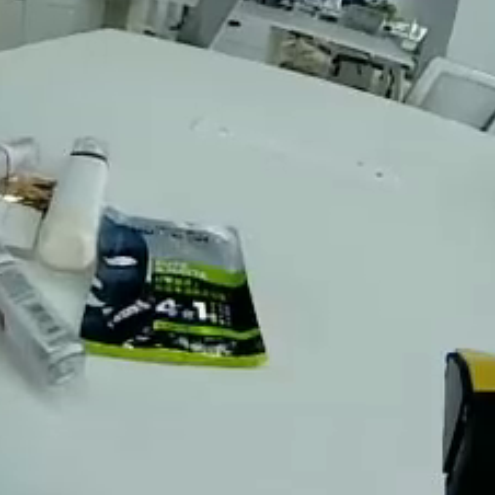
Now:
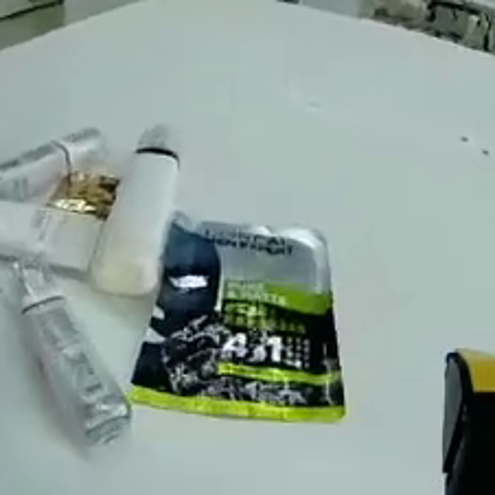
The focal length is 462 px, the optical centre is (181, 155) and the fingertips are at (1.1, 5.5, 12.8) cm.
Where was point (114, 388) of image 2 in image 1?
[71, 333]
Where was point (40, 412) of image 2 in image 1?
out of view
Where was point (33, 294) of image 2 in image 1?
out of view
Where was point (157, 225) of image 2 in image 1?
[96, 210]
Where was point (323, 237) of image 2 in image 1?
[235, 231]
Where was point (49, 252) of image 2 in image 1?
out of view
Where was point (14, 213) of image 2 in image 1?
out of view
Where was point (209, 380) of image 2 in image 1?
[146, 334]
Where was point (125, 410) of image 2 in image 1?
[81, 352]
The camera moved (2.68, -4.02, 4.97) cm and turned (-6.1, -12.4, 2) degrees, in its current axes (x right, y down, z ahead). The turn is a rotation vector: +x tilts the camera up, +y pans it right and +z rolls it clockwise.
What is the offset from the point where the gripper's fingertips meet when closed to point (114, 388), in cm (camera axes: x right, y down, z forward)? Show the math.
Same point in image 1: (71, 333)
Lens distortion: too large to triangulate
Depth ≈ 19.6 cm
Right of the camera ≈ -3.1 cm
Down from the camera ≈ 11.0 cm
Offset = (right, down, depth) - fingertips = (-3.1, 11.0, 19.6) - (1.1, 5.5, 12.8) = (-4.2, 5.5, 6.8) cm
If I closed now, would that point be between the fingertips? no
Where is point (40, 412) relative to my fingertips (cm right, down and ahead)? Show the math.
Same point in image 1: out of view, so can't triangulate
Depth ≈ 20.6 cm
Right of the camera ≈ -7.4 cm
Down from the camera ≈ 13.5 cm
Offset = (right, down, depth) - fingertips = (-7.4, 13.5, 20.6) - (1.1, 5.5, 12.8) = (-8.5, 8.0, 7.8) cm
If I closed now, would that point be between the fingertips? no
